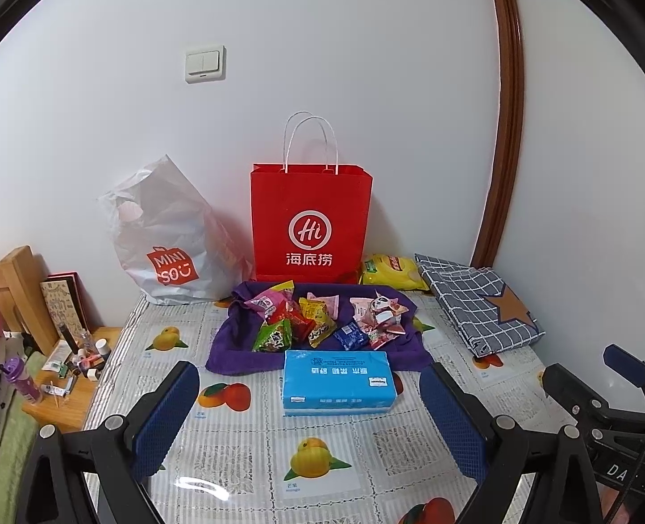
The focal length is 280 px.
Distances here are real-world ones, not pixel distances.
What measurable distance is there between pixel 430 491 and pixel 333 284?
1.454 feet

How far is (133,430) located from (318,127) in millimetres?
620

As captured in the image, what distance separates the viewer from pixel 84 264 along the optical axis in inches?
22.53

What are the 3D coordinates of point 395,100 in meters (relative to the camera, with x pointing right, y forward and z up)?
(0.176, 0.559, 0.388)

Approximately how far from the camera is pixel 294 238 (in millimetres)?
543

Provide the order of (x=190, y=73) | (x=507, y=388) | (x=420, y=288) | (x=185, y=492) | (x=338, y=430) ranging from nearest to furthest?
(x=185, y=492)
(x=338, y=430)
(x=507, y=388)
(x=190, y=73)
(x=420, y=288)

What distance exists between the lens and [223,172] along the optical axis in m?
0.569

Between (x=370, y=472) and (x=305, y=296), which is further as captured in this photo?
(x=305, y=296)

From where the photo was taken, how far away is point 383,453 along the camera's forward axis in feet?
0.967

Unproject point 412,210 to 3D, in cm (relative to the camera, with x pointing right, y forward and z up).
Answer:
(24.1, 70.0, 13.9)

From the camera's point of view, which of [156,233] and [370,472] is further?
[156,233]

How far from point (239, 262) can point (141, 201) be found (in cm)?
26.1

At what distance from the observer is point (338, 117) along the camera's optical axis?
0.560 meters

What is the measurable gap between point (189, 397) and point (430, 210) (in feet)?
2.426

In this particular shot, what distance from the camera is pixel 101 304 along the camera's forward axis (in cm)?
63.8

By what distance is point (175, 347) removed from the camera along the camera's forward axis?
1.412 ft

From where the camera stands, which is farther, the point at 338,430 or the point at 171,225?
the point at 171,225

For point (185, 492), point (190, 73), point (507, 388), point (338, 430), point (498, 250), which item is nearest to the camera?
point (185, 492)

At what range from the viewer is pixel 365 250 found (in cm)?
72.9

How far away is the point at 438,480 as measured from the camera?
25.0 cm

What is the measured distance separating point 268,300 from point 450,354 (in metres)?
0.358

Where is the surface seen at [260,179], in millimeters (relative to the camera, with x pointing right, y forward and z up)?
(-111, 473, 151)

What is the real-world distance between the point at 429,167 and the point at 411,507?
0.715m
